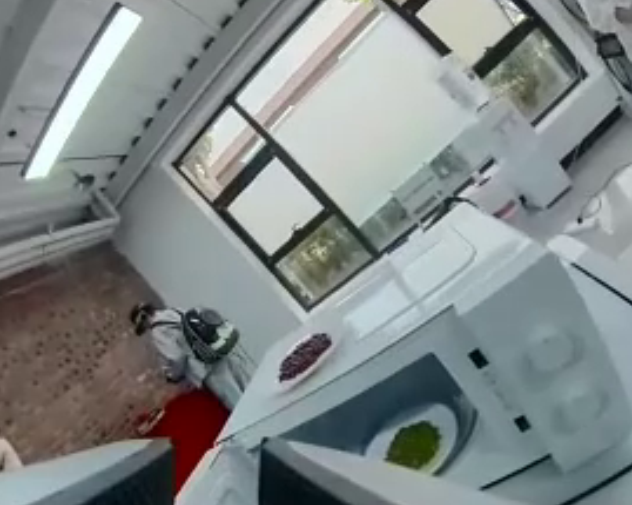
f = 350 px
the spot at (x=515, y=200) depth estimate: 2.68 m
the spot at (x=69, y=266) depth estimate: 2.87 m
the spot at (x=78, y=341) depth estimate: 2.48 m
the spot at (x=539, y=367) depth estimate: 0.32 m
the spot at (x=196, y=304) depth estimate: 3.60 m
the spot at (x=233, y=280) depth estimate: 3.48 m
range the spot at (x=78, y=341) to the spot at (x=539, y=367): 3.14 m
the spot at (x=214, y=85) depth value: 3.06 m
